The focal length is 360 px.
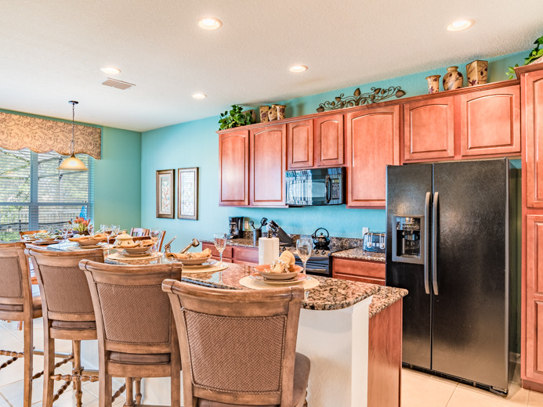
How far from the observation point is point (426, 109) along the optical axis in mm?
3193

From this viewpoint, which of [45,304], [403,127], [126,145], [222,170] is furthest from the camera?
[126,145]

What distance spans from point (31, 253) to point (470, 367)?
9.69 ft

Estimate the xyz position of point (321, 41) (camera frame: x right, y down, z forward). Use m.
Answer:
(0.40, -1.28, 2.87)

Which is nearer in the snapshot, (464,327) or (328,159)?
(464,327)

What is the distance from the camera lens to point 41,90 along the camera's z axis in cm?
401

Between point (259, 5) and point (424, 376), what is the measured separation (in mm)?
2994

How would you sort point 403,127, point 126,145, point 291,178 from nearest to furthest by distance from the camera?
1. point 403,127
2. point 291,178
3. point 126,145

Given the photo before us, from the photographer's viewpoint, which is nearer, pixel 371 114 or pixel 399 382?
pixel 399 382

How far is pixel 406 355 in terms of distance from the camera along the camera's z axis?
9.73 feet

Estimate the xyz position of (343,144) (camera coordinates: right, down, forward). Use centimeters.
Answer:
(73, -60, 368)

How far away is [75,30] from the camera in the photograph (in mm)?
2640

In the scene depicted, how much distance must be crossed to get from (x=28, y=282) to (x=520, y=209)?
3.67 metres

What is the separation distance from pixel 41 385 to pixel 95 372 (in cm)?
101

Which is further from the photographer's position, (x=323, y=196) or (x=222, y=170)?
(x=222, y=170)

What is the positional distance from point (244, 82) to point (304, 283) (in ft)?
9.47

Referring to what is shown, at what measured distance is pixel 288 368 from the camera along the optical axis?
1.06 m

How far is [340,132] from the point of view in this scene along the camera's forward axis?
3.70 meters

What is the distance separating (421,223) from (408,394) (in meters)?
1.25

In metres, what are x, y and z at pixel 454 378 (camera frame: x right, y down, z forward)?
(1.40, 1.33, 2.79)

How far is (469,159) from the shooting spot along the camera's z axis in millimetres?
2989

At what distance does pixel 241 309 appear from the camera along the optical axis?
1.00m

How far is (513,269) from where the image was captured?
3.05m
